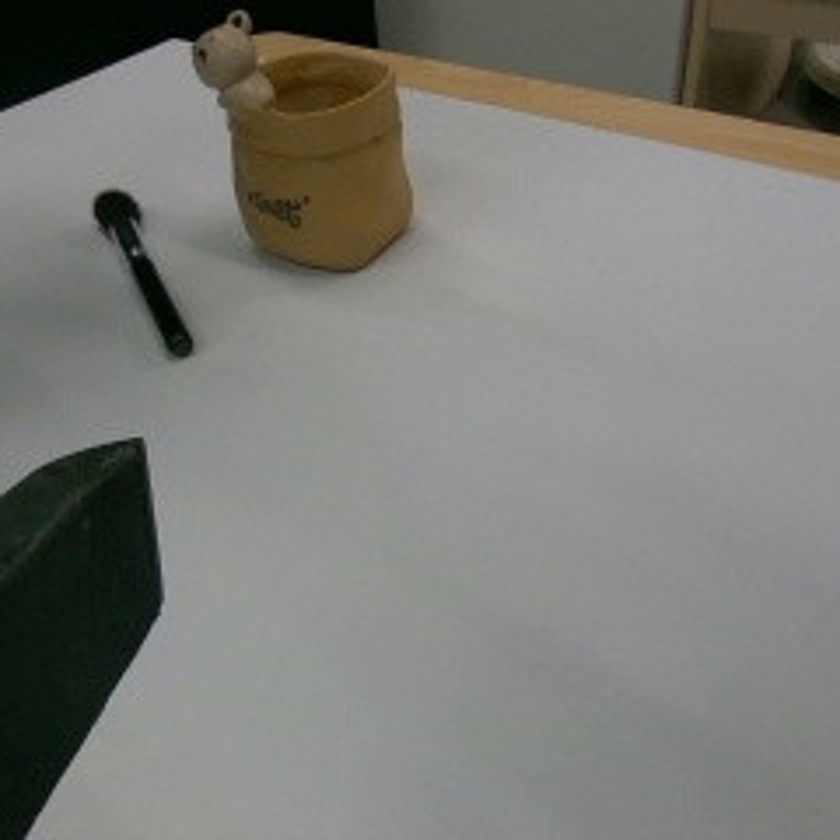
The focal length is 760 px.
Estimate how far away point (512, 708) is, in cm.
20.1
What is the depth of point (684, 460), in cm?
25.8
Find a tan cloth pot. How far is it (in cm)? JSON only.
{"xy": [316, 145], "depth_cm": 31.4}
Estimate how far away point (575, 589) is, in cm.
22.5
